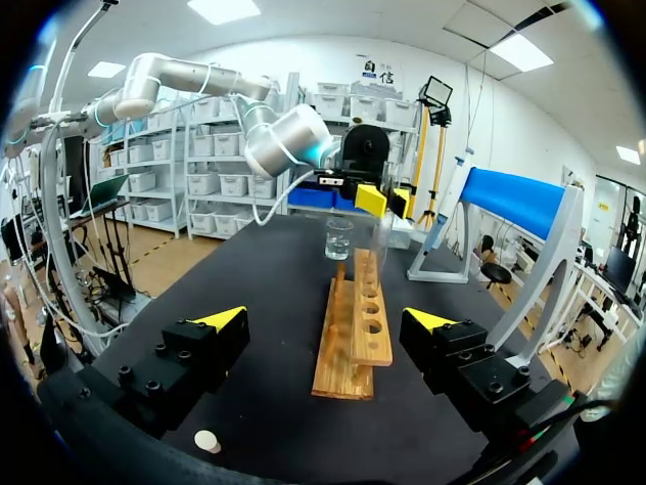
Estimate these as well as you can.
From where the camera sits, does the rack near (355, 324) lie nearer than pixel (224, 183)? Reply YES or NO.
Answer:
YES.
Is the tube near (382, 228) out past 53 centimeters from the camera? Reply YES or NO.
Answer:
NO.
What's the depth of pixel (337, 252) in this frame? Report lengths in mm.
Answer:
That's 519 millimeters.
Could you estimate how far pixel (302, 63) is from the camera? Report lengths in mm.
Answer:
The camera is 1863 millimeters from pixel (302, 63).
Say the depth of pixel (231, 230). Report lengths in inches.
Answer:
I'd say 83.9 inches.
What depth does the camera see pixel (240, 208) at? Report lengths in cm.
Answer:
234.0 centimeters from the camera.
